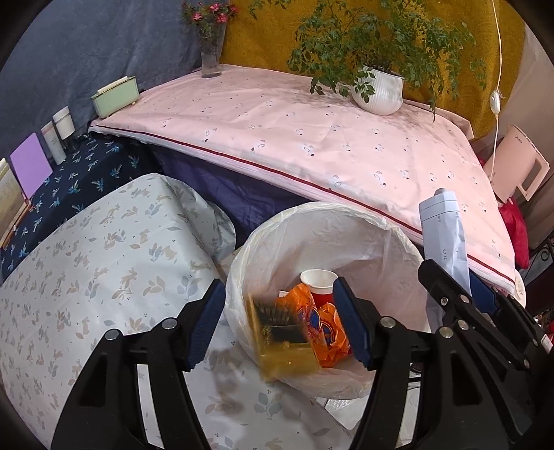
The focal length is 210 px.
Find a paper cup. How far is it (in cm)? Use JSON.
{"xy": [320, 280], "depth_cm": 37.8}
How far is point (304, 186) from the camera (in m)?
0.313
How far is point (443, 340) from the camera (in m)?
0.053
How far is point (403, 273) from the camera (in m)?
0.267
